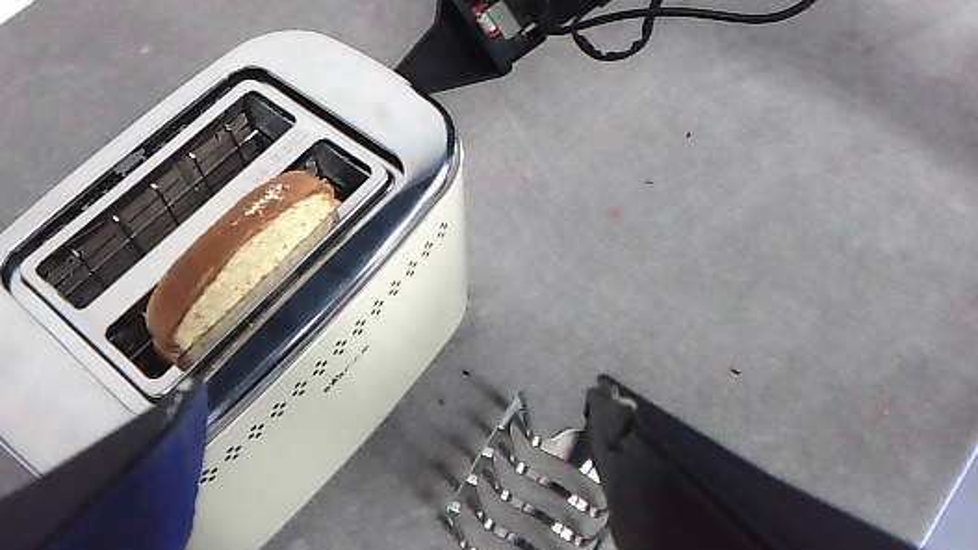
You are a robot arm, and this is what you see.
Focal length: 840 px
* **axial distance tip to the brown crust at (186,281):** 194 mm
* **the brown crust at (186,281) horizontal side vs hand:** left
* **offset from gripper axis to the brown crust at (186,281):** left: 85 mm / down: 63 mm
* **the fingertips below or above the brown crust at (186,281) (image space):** below
